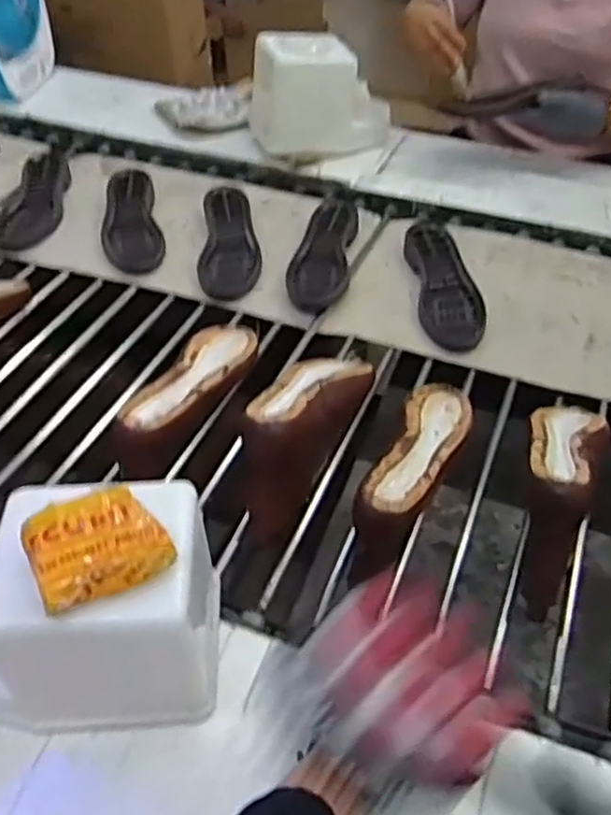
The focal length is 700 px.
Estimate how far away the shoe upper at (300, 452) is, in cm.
81.7
